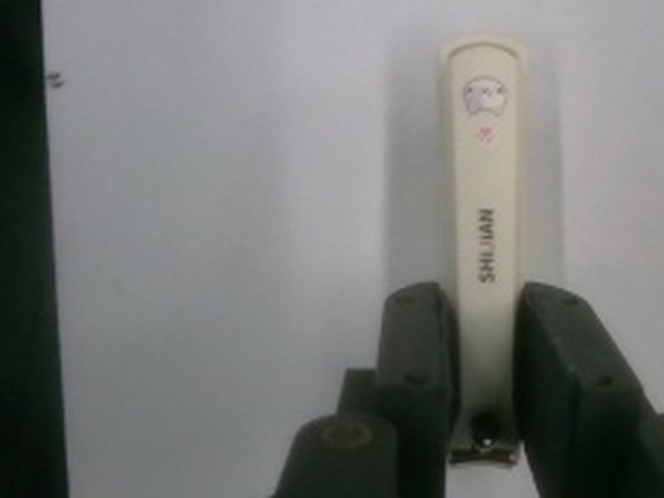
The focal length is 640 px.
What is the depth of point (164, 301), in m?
0.126
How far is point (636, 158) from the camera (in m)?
0.132
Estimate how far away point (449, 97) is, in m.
0.086
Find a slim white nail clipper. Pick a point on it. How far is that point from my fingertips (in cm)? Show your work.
Where the fingertips would meet: at (471, 328), depth ~ 11.2 cm
Slim white nail clipper: at (484, 59), depth ~ 8.6 cm
Forward = object depth - fingertip depth = 8.6 - 11.2 = -2.6 cm
Right of the fingertips ~ 0.0 cm
Down from the fingertips ~ -3.8 cm
Distance = sqrt(forward**2 + right**2 + down**2) = sqrt((-2.6)**2 + 0.0**2 + (-3.8)**2) = 4.6 cm
